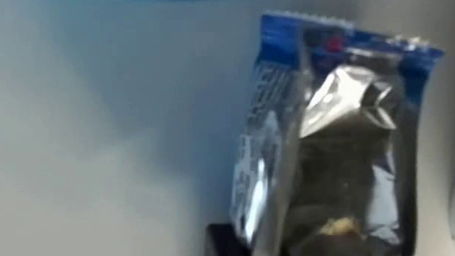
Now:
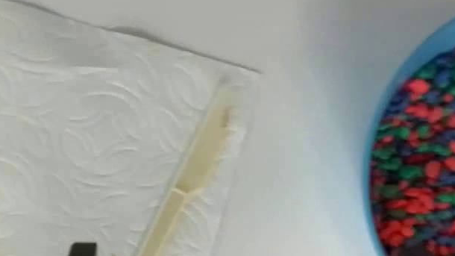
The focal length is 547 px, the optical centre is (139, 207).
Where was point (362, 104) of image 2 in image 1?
out of view
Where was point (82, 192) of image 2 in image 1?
out of view
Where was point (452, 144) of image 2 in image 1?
out of view
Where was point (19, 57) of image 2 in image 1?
out of view
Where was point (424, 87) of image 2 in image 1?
out of view
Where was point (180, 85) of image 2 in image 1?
out of view
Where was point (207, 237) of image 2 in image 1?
out of view
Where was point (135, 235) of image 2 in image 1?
out of view
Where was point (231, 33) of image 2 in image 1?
out of view
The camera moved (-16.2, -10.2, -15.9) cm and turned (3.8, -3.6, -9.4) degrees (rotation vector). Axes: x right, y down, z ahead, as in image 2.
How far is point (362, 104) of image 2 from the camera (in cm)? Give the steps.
Same point in image 1: out of view, so can't triangulate
Depth by eye ~ 32.3 cm
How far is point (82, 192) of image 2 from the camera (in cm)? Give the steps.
Same point in image 1: out of view, so can't triangulate
Depth by eye ~ 31.9 cm
